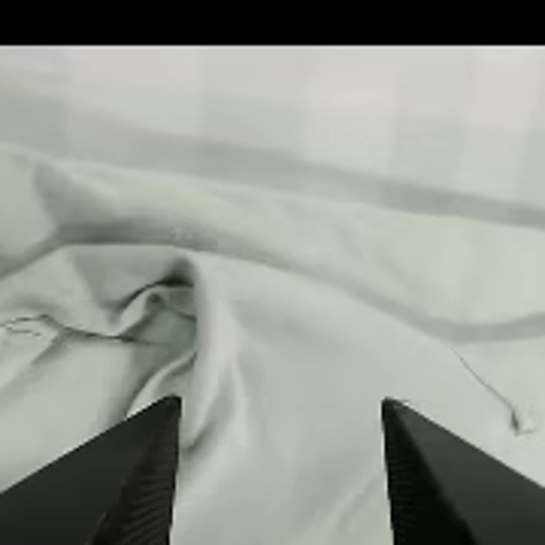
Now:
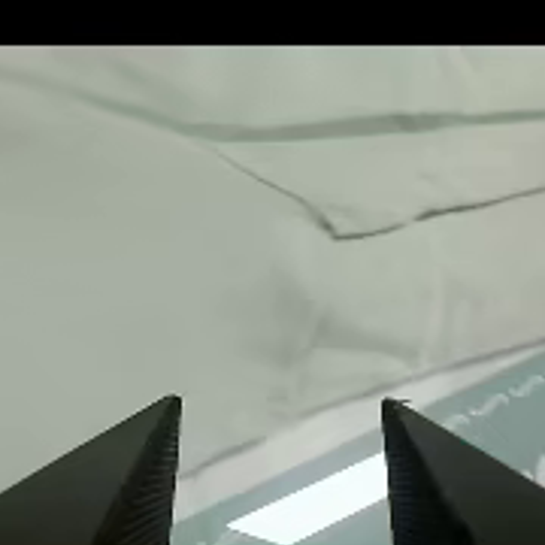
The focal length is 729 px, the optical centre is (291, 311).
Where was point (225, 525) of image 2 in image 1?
out of view
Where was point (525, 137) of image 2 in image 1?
out of view
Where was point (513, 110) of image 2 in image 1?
out of view
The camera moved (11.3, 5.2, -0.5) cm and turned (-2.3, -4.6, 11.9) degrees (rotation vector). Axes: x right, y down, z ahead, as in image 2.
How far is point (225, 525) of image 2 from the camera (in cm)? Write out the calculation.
Match in image 1: out of view, so can't triangulate
Depth by eye ~ 33.6 cm
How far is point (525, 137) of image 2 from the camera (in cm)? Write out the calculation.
Match in image 1: out of view, so can't triangulate
Depth by eye ~ 41.3 cm
